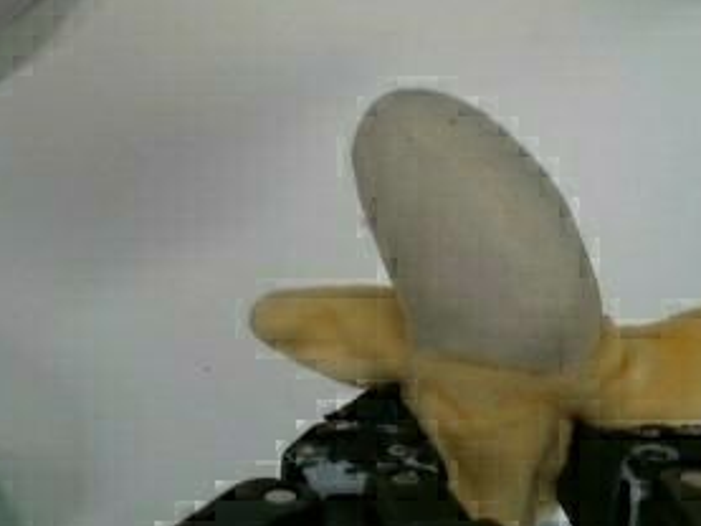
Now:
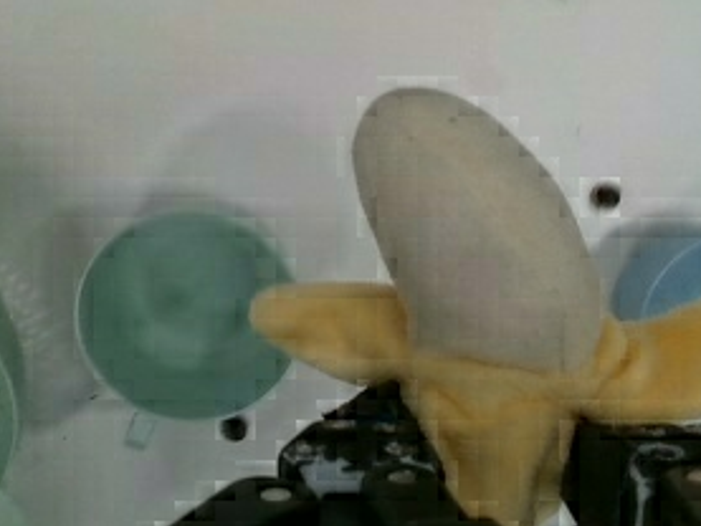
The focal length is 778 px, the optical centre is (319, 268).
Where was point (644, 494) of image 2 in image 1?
on the gripper
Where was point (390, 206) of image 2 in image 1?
moved
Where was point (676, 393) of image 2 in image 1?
moved
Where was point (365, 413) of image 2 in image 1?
on the gripper
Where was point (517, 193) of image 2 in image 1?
moved
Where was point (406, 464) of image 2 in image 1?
on the gripper
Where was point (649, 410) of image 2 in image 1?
moved
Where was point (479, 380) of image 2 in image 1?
moved
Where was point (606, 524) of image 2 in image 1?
on the gripper
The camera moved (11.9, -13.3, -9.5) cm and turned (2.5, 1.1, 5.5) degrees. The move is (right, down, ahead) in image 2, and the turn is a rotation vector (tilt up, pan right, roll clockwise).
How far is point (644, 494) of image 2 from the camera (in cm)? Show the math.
Same point in image 1: it moves with the camera, so can't triangulate
Estimated depth ≈ 12.1 cm
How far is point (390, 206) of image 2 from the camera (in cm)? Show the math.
Same point in image 1: it moved, so can't triangulate
Estimated depth ≈ 14.9 cm
